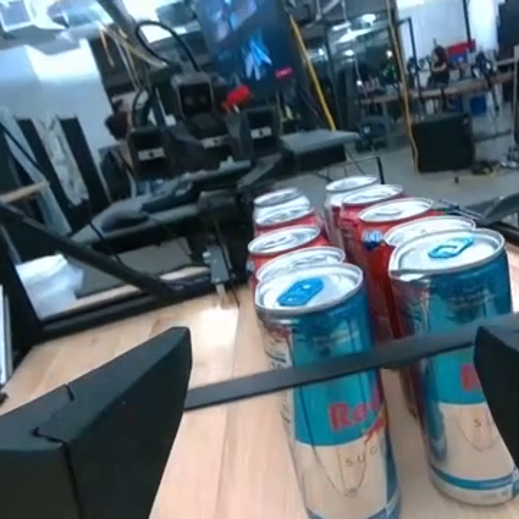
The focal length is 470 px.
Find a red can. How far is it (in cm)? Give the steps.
Location: (280, 242)
Edge pixels: (246, 268), (316, 226)
Apparent size = sqrt((316 - 246)**2 + (268 - 226)**2) = 82 px
Actual size ~ 6.1 cm
Distance from the camera = focal length * actual size / apparent size = 470 * 6.1 / 82 = 35.0 cm
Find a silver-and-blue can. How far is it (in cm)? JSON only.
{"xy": [313, 310], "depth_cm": 19.6}
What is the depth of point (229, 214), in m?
0.728
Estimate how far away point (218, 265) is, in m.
0.794
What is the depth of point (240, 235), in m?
0.753
